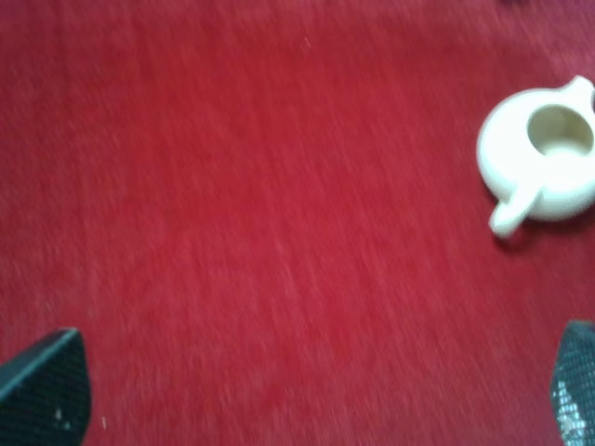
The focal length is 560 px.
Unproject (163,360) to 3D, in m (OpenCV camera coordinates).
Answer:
(-0.086, 0.091, 0.366)

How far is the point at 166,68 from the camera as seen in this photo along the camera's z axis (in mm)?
459

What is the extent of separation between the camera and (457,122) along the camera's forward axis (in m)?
0.456

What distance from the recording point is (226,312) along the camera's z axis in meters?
0.382

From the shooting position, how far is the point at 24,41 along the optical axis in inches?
18.14

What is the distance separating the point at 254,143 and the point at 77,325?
0.593ft

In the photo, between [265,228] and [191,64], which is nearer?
[265,228]

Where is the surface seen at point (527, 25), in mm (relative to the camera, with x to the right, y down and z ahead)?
(202, -170, 500)

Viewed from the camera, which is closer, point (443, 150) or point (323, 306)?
point (323, 306)

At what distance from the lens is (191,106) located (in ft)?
1.464

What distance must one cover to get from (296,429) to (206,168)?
19.5 cm

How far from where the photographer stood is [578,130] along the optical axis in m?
0.405

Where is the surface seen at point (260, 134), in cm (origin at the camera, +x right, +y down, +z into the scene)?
(-2.8, -6.7, 44.0)

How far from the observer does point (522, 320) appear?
0.394m

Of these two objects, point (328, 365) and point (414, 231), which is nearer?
point (328, 365)

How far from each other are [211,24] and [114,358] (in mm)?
282

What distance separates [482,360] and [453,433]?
0.170 feet

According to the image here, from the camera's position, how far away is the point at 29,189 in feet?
1.343

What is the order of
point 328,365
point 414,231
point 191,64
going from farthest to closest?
point 191,64
point 414,231
point 328,365

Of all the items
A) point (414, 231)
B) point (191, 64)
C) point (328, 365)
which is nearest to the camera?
point (328, 365)

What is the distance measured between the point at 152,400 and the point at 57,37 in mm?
301

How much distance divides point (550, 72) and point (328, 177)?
0.216m

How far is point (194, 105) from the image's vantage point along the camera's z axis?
44.7 centimetres
